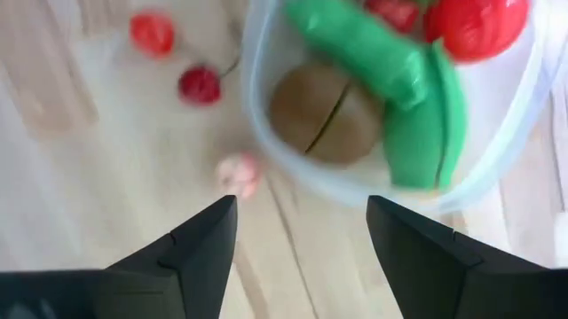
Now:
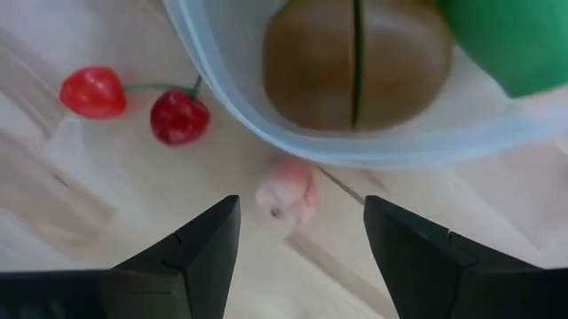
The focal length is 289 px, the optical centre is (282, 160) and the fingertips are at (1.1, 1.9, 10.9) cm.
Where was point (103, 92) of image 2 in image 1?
[158, 36]
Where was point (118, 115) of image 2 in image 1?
[157, 57]
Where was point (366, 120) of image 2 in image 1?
[316, 151]
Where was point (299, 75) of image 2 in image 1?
[294, 109]
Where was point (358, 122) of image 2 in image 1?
[311, 150]
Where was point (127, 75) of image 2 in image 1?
[177, 34]
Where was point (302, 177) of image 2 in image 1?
[255, 169]
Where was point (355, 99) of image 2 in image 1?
[317, 137]
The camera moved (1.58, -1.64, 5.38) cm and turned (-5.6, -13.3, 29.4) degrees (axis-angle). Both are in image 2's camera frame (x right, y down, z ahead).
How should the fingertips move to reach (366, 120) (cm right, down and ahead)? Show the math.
Same point in image 1: (316, 151)
Lens distortion: too large to triangulate
Estimated depth ≈ 9.6 cm
Right of the camera = (x - centre x) * depth / focal length = (366 - 282) * 9.6 / 289 = 2.8 cm
Down from the camera = (y - centre y) * depth / focal length = (120 - 160) * 9.6 / 289 = -1.3 cm
From the fingertips = (right, down, depth) - fingertips = (2.8, -1.3, 9.6) - (1.1, 1.9, 10.9) = (1.7, -3.2, -1.3) cm
Would closing now pinch that exact spot? no
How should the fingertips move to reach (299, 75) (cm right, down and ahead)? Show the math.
Same point in image 1: (294, 109)
Lens distortion: small
Without the rotation = (294, 109) rotated by (5.6, 13.3, -29.4) degrees = (325, 62)
Disparity in x = 325 - 299 = 26 px
Pixels from centre = 325 - 282 = 43 px
Depth = (focal length * move right - pixels from centre * move ahead) / disparity = (289 * 1.58 - 43 * 5.38) / 26 = (456.62 - 231.34) / 26 = 225.28 / 26 = 8.7 cm
Right of the camera = (x - centre x) * depth / focal length = (299 - 282) * 8.7 / 289 = 0.5 cm
Down from the camera = (y - centre y) * depth / focal length = (75 - 160) * 8.7 / 289 = -2.6 cm
From the fingertips = (right, down, depth) - fingertips = (0.5, -2.6, 8.7) - (1.1, 1.9, 10.9) = (-0.6, -4.5, -2.2) cm
Would closing now pinch that exact spot? no
